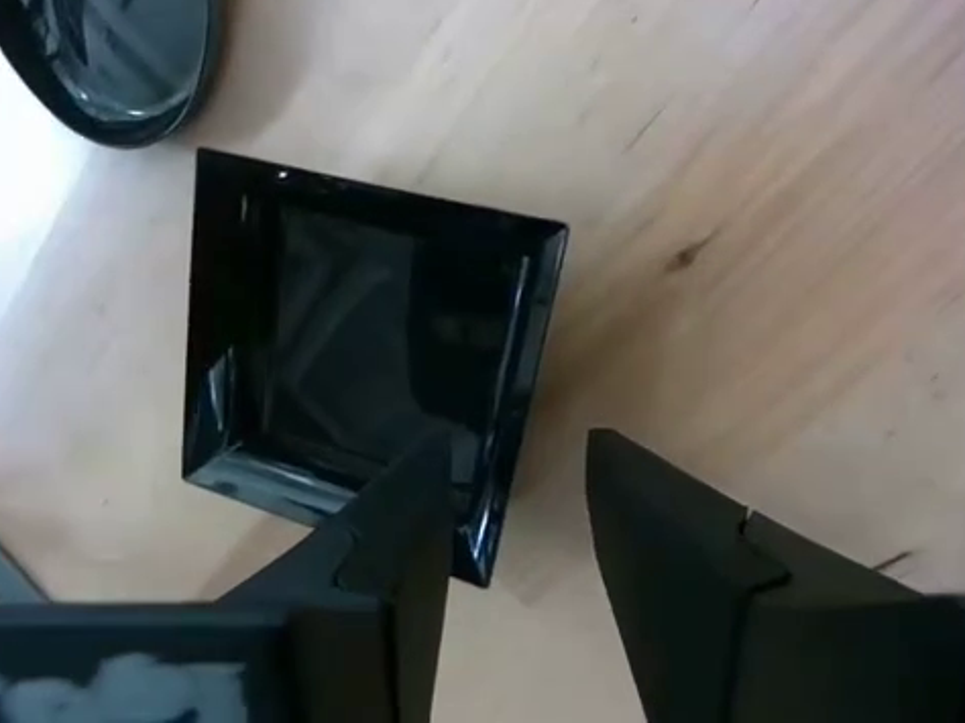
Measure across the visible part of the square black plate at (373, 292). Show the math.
True span ≈ 6.0 cm
Edges: (190, 335), (529, 406)
Span in pixels = √((529 - 190)² + (406 - 335)²) = 346 px
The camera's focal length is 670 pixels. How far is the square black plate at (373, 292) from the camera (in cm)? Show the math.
Distance from the camera = focal length × true span / span in pixels = 670 × 6.0 / 346 = 11.6 cm
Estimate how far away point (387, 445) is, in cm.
12.2
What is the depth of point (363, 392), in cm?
12.1
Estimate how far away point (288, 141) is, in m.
0.119
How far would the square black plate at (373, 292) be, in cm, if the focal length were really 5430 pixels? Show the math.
Distance from the camera = focal length × true span / span in pixels = 5430 × 6.0 / 346 = 94.2 cm
